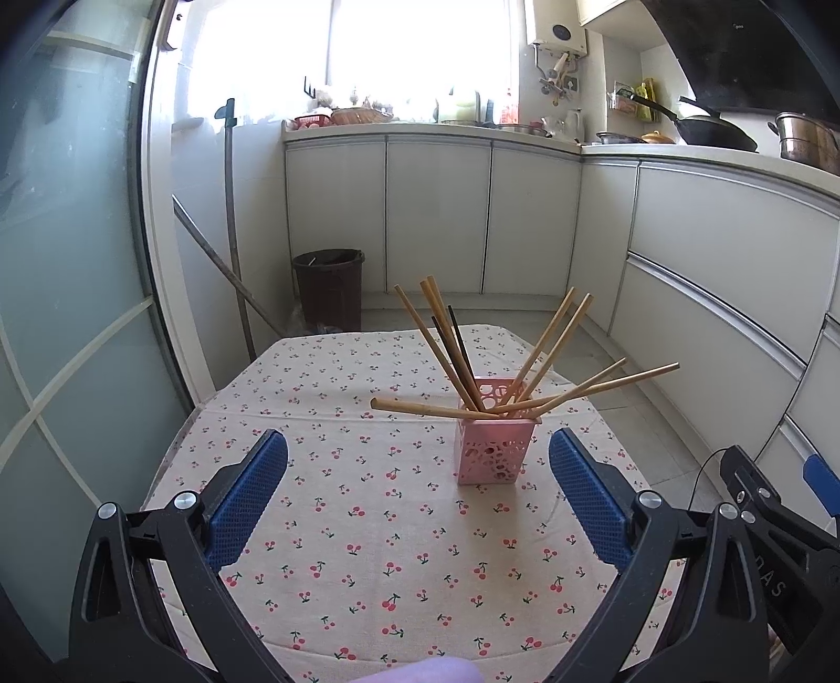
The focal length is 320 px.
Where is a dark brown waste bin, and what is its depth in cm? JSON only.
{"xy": [328, 273], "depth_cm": 99.2}
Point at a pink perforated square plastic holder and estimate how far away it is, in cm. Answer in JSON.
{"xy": [491, 449], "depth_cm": 30.7}
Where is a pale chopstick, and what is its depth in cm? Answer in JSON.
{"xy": [468, 399], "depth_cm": 30.7}
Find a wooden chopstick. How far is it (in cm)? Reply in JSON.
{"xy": [552, 404], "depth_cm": 26.3}
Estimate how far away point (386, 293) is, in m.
1.346
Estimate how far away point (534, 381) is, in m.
0.314
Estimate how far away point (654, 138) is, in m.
0.932
